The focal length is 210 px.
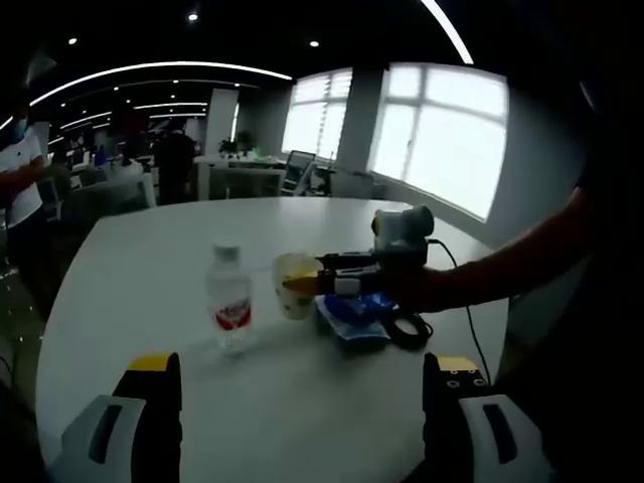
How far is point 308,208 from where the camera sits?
2.903ft

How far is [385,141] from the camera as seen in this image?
2.387m

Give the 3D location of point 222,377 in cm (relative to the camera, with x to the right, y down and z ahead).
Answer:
(-12.8, 17.5, 24.6)

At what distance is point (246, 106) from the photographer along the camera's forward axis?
4.560 meters

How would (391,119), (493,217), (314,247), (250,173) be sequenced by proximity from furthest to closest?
(391,119) > (493,217) > (250,173) > (314,247)

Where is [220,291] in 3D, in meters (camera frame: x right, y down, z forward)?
(-0.106, 0.043, 0.226)

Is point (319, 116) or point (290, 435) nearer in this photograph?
point (290, 435)

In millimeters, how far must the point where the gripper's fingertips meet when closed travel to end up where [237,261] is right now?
141

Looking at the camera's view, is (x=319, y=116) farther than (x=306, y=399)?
Yes

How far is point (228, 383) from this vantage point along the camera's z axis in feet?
0.788

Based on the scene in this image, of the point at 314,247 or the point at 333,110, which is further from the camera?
the point at 333,110

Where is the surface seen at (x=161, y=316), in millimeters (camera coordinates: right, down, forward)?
(-280, 115, 309)

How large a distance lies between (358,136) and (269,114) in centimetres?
282.1

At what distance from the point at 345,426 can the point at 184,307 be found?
33.7 centimetres

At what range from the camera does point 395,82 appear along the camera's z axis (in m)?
1.957

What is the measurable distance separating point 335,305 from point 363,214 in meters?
0.627

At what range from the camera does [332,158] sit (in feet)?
10.381

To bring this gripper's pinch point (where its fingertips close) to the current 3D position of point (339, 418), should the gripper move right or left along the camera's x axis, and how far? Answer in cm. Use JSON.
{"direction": "right", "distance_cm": 3.7}

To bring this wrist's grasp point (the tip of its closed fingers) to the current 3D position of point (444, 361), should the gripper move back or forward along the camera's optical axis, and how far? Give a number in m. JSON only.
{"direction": "back", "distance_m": 0.040}

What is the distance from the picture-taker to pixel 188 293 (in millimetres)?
376

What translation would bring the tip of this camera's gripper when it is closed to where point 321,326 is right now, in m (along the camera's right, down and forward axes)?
(0.017, 0.077, 0.238)

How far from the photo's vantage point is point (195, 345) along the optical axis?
28.1 centimetres

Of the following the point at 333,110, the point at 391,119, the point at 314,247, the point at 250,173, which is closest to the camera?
the point at 314,247

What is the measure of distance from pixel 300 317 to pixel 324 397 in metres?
0.131

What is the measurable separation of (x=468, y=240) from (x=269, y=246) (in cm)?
106.3

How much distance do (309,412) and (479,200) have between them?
2266 mm

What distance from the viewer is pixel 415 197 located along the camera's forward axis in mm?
2177
